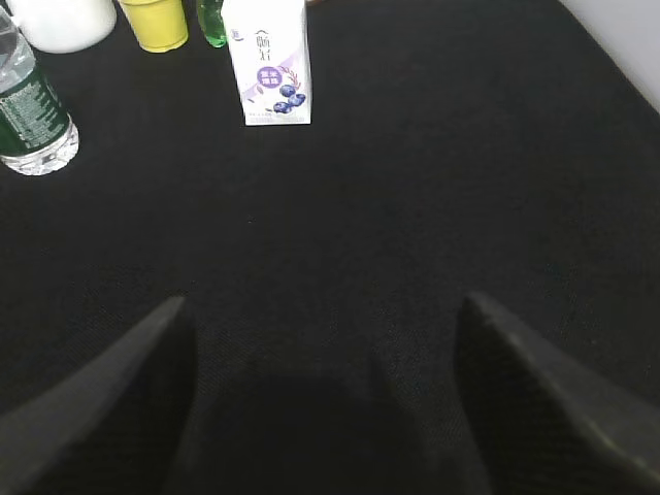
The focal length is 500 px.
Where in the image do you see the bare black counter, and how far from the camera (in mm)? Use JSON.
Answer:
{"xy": [433, 185], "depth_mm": 355}

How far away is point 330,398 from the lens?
0.27 m

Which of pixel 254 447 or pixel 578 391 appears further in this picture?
pixel 254 447

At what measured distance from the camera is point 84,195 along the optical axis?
14.31 inches

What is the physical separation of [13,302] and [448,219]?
27.9cm

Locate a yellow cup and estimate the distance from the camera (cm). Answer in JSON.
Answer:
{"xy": [155, 22], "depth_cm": 44.7}

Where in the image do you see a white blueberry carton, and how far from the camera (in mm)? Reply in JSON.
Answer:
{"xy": [268, 63], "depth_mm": 360}

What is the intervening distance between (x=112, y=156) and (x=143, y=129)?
33 mm

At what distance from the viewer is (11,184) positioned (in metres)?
0.37

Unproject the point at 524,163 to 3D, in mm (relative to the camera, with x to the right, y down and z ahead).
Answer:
(137, -47, 363)

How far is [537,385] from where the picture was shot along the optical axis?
82 mm

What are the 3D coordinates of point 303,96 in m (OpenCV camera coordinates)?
(-0.022, -0.100, 0.382)

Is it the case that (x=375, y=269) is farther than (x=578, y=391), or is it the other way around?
(x=375, y=269)

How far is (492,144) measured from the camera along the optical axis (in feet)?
1.23

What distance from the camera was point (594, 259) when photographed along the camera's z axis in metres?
0.32

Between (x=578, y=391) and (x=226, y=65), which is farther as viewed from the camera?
(x=226, y=65)

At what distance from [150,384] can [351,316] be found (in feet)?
0.70

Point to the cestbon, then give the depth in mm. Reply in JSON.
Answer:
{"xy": [29, 123], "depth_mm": 344}

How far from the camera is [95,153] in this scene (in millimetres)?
388

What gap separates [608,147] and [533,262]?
0.399ft

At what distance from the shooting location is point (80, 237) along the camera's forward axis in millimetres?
341
